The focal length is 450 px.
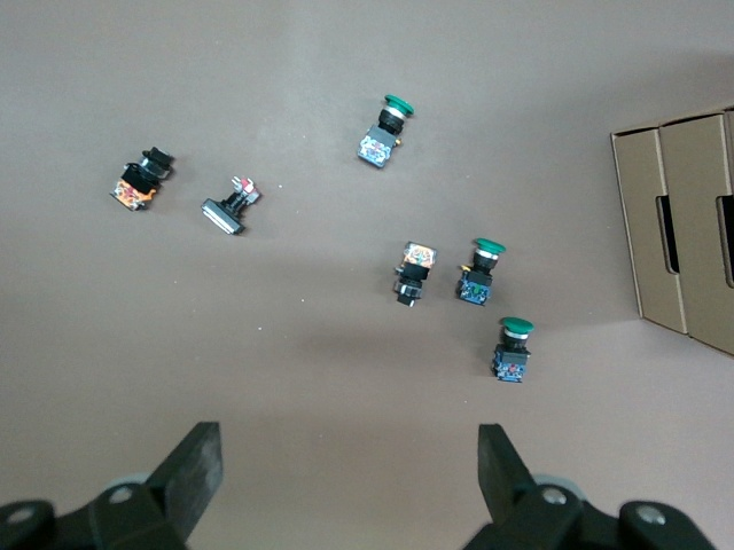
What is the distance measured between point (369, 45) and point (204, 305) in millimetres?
374

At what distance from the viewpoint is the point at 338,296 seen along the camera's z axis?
0.564m

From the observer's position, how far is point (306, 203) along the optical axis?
543mm

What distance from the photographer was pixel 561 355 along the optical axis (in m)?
0.583

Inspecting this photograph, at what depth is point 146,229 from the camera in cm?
54.5

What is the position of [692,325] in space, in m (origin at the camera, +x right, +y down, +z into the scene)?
(0.351, 0.054, 0.479)

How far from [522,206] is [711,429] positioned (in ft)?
1.358

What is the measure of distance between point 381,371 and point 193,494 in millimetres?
457

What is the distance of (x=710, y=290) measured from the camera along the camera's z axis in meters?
0.440

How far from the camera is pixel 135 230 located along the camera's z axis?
21.46 inches

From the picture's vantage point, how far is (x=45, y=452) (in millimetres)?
593

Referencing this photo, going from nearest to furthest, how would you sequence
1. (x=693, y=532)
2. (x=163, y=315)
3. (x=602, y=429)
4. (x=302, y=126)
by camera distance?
(x=693, y=532), (x=302, y=126), (x=163, y=315), (x=602, y=429)

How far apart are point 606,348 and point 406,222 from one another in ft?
1.031

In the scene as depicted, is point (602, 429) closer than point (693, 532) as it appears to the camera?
No

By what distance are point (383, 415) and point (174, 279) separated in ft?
1.059

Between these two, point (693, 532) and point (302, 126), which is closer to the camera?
point (693, 532)

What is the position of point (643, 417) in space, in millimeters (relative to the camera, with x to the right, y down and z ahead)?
(374, 193, 601)

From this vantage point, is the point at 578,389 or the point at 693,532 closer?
the point at 693,532

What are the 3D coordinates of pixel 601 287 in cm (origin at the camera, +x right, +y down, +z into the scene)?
(29.8, 1.3, 56.8)

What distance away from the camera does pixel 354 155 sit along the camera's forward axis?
21.06 inches

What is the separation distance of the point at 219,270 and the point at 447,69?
1.210ft

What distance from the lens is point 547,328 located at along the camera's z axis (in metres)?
0.576

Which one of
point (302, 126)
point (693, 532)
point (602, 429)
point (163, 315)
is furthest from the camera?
point (602, 429)
